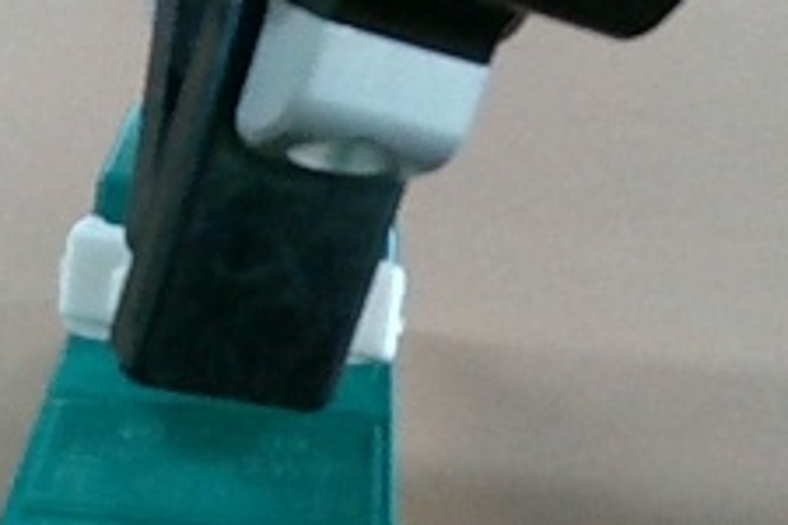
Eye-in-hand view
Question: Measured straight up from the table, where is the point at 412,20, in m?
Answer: Its height is 0.09 m.

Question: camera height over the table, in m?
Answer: The camera is at 0.13 m.

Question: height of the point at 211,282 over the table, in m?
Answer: Its height is 0.06 m.

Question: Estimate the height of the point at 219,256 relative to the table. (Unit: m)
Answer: It's 0.06 m up.

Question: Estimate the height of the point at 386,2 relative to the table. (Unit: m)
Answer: It's 0.09 m up.

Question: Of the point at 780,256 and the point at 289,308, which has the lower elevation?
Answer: It's the point at 780,256.

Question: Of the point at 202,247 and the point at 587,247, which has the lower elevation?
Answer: The point at 587,247 is lower.

